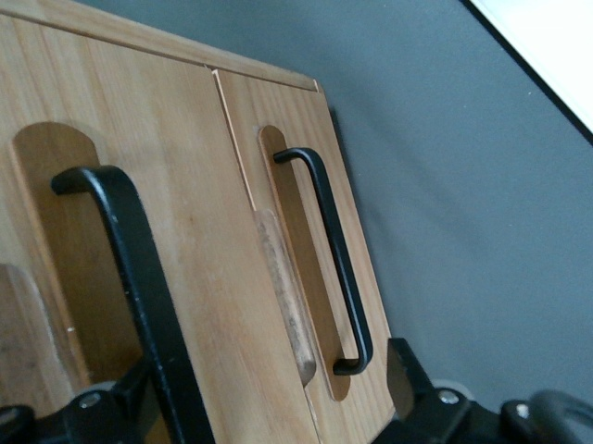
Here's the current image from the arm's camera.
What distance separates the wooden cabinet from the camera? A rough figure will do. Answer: It's roughly 15 centimeters from the lens.
